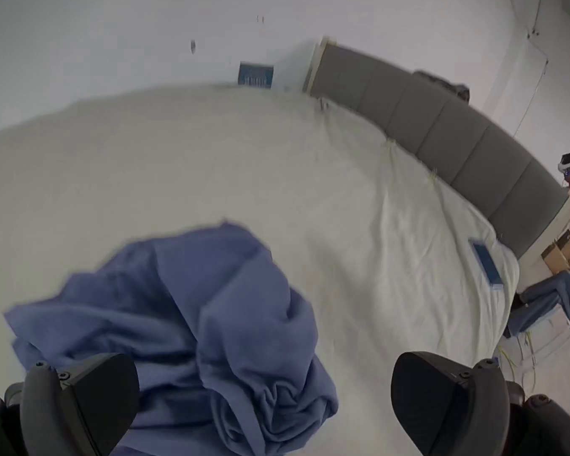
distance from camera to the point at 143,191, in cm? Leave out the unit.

34.1

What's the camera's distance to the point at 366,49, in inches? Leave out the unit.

45.7

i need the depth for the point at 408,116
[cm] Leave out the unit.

71.9

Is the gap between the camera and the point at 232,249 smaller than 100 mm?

No

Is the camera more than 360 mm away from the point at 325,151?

Yes

